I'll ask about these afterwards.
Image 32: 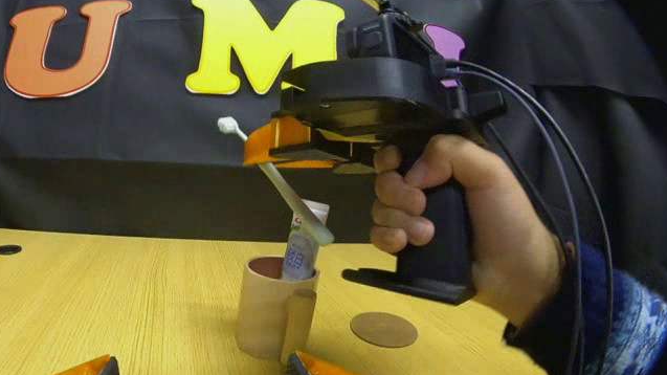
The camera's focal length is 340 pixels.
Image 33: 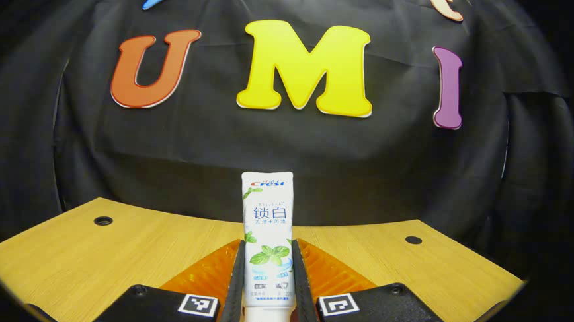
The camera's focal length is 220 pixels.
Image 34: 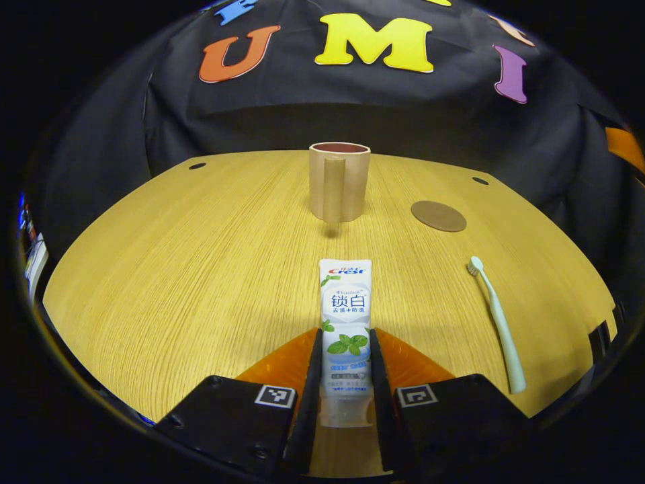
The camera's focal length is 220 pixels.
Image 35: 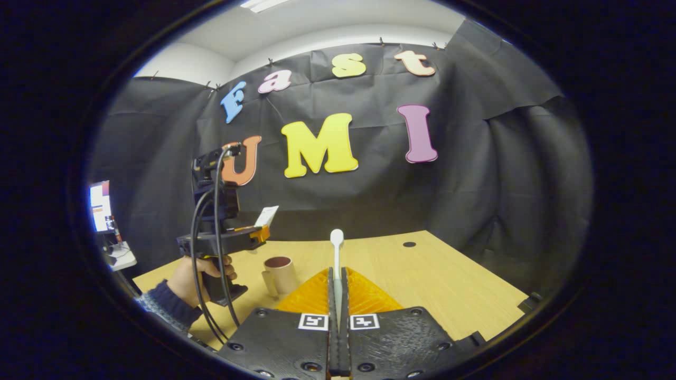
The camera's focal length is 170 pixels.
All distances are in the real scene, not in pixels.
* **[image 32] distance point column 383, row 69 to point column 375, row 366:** 29.4 centimeters
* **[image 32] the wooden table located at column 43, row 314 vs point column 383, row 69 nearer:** point column 383, row 69
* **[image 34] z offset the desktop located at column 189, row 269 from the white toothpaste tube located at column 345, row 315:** 7.8 centimeters
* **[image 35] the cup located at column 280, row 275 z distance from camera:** 32.6 centimeters
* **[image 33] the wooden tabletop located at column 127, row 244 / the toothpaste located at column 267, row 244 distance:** 39.0 centimeters
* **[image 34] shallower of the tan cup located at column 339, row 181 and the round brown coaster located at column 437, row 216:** the tan cup
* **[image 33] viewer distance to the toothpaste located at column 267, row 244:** 11.8 centimeters
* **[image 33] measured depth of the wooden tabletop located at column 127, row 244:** 30.9 centimeters
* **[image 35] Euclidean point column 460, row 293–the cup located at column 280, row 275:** 41.8 centimeters
